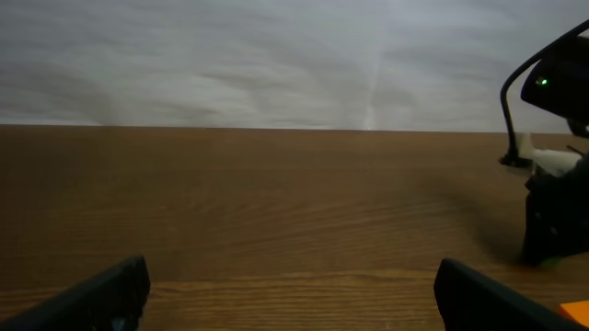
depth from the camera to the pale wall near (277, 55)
About 57.2 cm from the camera.
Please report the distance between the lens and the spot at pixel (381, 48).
58.5 cm from the camera.
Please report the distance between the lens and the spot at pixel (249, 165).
Close to 49.7 cm.
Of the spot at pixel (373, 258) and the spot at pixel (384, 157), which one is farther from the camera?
The spot at pixel (384, 157), by depth.
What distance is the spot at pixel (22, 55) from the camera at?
Depth: 52.0 cm.
